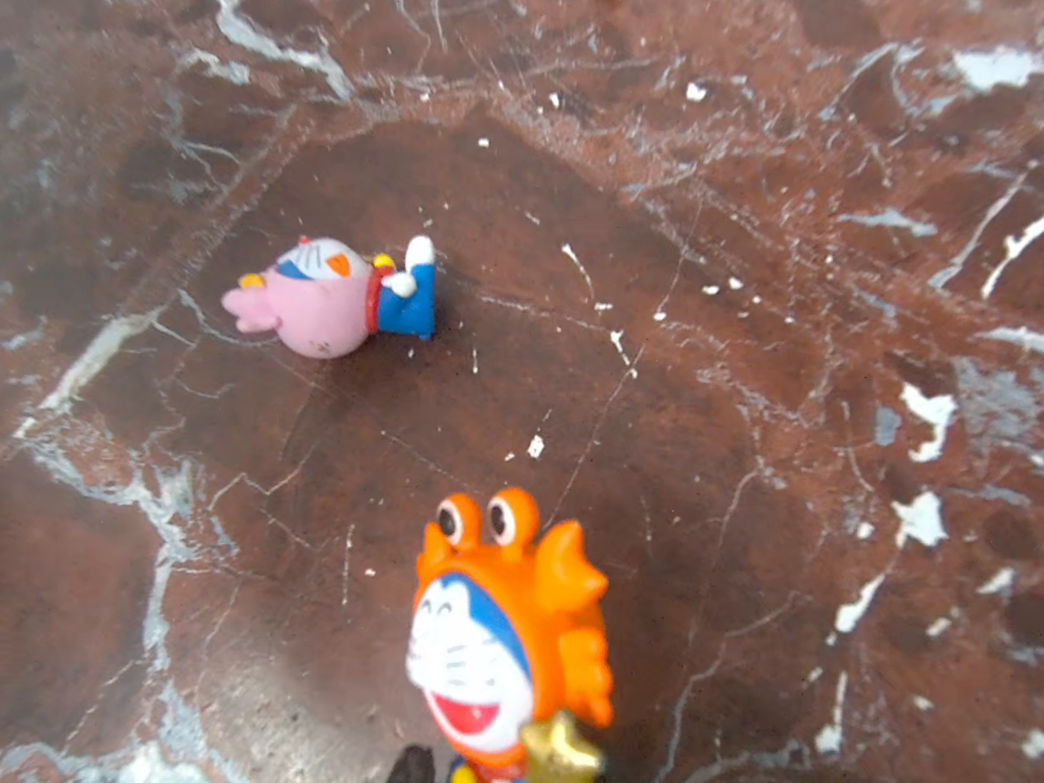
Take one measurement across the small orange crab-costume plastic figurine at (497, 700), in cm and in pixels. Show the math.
Physical size ≈ 2.4 cm
Edge pixels: (427, 704), (609, 694)
Size in pixels = √((609 - 427)² + (704 - 694)²) = 182 px
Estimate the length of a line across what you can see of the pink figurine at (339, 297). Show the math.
Physical size ≈ 5.2 cm
Edge pixels: (221, 299), (434, 296)
Size in pixels = √((434 - 221)² + (299 - 296)²) = 213 px
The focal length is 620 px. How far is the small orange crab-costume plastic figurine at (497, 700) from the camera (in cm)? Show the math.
Depth = focal length · physical size / size in pixels = 620 · 2.4 / 182 = 8.2 cm
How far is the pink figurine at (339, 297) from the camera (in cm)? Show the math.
Depth = focal length · physical size / size in pixels = 620 · 5.2 / 213 = 15.1 cm
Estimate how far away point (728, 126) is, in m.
0.177
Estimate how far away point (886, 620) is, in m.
0.123
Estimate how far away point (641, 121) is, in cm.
18.5
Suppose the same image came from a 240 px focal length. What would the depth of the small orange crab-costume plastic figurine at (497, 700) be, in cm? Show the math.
Depth = focal length · physical size / size in pixels = 240 · 2.4 / 182 = 3.2 cm
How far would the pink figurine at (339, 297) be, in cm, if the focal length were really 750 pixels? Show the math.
Depth = focal length · physical size / size in pixels = 750 · 5.2 / 213 = 18.3 cm
